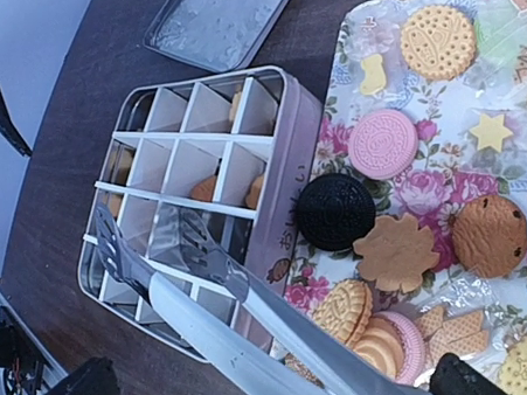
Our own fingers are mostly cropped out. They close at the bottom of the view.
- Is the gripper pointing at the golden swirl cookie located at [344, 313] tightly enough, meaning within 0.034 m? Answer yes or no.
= No.
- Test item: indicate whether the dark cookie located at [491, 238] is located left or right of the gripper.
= right
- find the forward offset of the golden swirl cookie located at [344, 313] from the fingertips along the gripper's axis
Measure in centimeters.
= 8.0
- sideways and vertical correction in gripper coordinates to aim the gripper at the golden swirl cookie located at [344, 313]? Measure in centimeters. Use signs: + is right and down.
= [3.7, 5.3]
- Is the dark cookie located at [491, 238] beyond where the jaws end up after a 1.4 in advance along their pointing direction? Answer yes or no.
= Yes.
